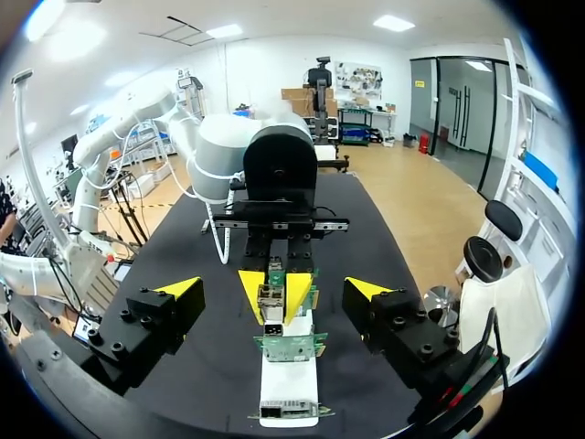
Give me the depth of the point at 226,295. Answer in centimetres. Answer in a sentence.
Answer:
In this image, the depth of the point at 226,295 is roughly 33.5 centimetres.
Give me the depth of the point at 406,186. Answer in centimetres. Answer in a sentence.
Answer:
In this image, the depth of the point at 406,186 is roughly 207.9 centimetres.
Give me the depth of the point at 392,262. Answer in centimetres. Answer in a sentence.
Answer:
In this image, the depth of the point at 392,262 is roughly 35.7 centimetres.
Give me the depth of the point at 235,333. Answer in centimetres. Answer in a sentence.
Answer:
In this image, the depth of the point at 235,333 is roughly 27.1 centimetres.
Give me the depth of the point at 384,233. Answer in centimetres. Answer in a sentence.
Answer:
In this image, the depth of the point at 384,233 is roughly 43.4 centimetres.
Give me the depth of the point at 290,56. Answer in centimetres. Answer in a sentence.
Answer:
In this image, the depth of the point at 290,56 is roughly 276.6 centimetres.
